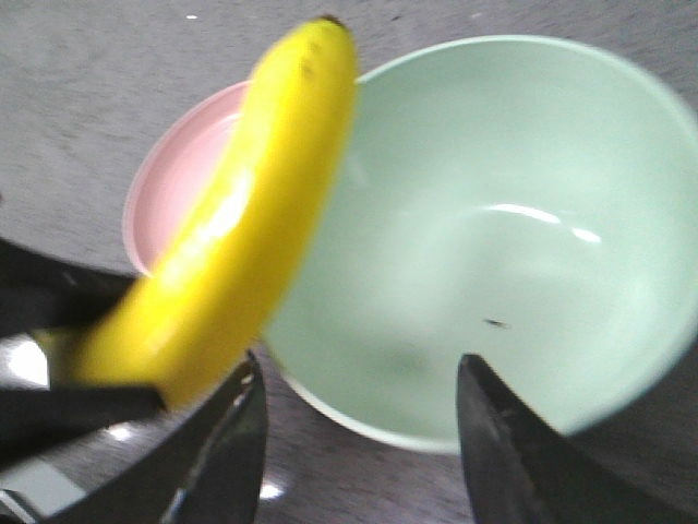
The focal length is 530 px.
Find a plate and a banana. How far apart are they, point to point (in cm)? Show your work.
Plate: pixel (173, 186), depth ~ 45.4 cm
Banana: pixel (239, 219), depth ~ 16.8 cm
Gap in the image plane ~ 12.5 cm
Depth gap = 45.4 - 16.8 = 28.6 cm
Straight-line distance = sqrt(gap in the image plane**2 + depth gap**2) = sqrt(12.5**2 + 28.6**2) = 31.2 cm
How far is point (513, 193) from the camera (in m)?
0.296
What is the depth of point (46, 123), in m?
0.631
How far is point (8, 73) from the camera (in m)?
0.756
